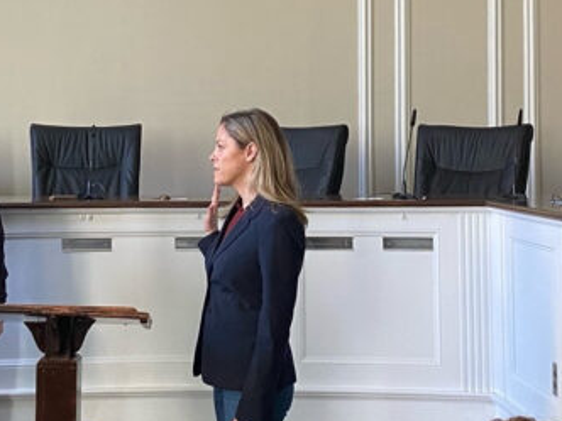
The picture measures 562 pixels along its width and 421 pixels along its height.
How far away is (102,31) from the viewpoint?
7.12 metres

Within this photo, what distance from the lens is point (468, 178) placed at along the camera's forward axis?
249 inches

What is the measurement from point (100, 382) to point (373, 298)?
106 centimetres

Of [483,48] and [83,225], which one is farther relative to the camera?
[483,48]

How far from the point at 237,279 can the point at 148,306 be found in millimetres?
1553

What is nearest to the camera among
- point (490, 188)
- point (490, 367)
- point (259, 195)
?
point (259, 195)

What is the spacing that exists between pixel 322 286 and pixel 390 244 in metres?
0.30

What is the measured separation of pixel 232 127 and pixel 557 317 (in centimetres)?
123

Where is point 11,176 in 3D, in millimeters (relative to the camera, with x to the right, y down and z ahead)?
(-1482, -186, 7084)

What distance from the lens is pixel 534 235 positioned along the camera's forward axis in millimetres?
4192

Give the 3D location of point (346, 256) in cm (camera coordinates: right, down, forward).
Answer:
(24, 17, 481)

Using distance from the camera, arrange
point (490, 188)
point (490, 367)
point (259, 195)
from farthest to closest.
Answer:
1. point (490, 188)
2. point (490, 367)
3. point (259, 195)

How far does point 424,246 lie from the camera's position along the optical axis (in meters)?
4.81

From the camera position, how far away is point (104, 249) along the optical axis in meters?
4.77

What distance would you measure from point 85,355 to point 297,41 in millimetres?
2939

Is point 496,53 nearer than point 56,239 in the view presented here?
No

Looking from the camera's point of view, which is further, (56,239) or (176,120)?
(176,120)

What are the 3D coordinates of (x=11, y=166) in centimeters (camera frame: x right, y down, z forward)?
(-148, -24, 707)

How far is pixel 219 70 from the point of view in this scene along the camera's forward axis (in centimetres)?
720

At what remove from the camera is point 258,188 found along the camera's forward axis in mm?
3329

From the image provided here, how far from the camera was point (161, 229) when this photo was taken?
188 inches

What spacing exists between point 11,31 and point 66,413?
423 centimetres

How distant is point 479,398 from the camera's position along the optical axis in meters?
4.73
